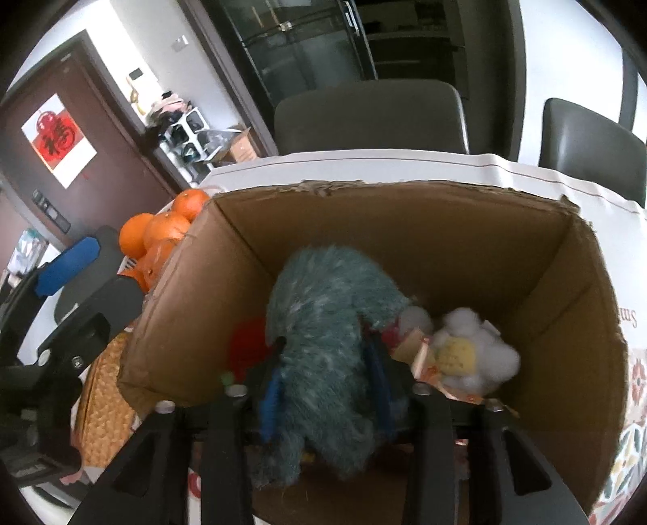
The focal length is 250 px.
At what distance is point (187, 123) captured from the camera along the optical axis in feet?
3.924

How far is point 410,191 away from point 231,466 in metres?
0.126

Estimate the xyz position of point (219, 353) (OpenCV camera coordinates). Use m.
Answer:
(-0.085, 0.059, 0.178)

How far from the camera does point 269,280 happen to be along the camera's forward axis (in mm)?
236

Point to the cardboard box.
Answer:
(404, 226)

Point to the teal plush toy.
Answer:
(328, 323)

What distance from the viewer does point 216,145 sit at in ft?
4.272

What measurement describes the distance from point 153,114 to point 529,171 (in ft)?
6.270

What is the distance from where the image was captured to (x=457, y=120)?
0.993ft

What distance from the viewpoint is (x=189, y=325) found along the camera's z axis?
15.0 centimetres

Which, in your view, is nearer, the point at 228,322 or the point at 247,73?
the point at 228,322

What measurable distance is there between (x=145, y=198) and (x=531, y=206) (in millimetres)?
2051

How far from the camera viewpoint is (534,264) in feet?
0.362

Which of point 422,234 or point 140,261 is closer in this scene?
point 422,234

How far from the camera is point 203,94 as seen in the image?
1122 mm

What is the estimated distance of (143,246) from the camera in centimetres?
32.5

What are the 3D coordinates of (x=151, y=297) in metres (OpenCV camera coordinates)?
(-0.105, 0.012, 0.122)

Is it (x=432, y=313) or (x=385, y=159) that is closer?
(x=432, y=313)

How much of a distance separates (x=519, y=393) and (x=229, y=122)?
1.799 meters
